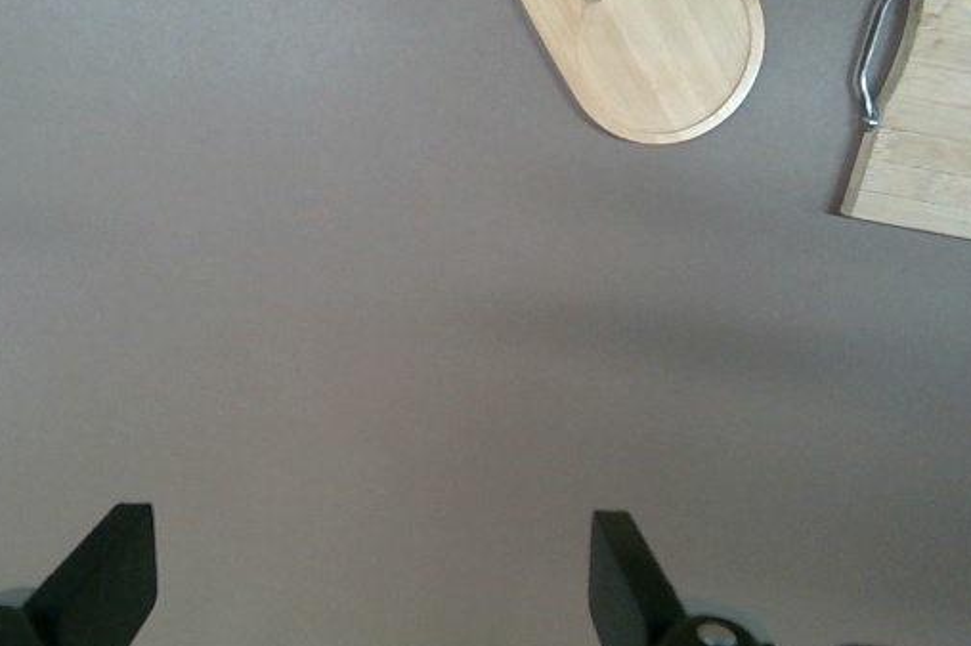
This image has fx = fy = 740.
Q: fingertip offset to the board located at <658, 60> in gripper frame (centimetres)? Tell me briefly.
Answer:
17.5 cm right, 17.7 cm up and 36.7 cm forward to get there.
